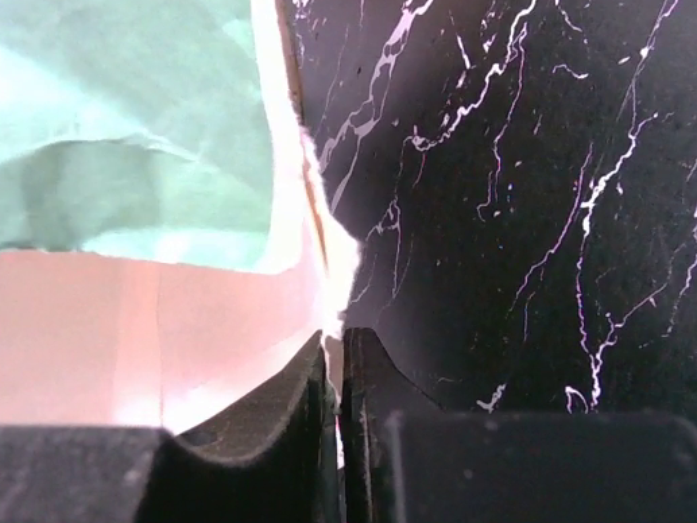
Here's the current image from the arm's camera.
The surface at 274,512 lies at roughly 61mm from the camera.
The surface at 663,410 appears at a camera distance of 116mm.
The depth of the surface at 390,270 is 211mm.
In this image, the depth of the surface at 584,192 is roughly 143mm.
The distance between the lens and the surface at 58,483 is 31mm.
